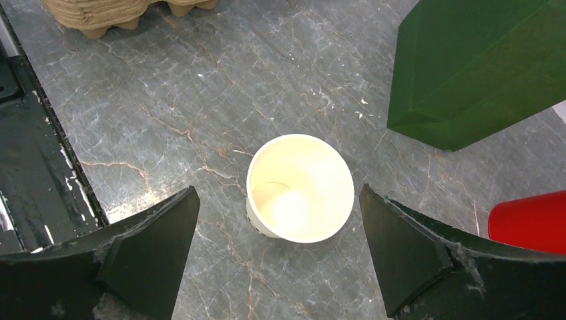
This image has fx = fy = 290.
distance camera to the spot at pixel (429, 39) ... 369 mm.
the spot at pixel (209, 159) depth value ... 330 mm.
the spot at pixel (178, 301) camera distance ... 276 mm.
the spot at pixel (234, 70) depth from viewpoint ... 378 mm.
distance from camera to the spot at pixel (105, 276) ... 71 mm.
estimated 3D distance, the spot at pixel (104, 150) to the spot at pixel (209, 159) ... 109 mm.
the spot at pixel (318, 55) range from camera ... 423 mm.
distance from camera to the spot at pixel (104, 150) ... 305 mm.
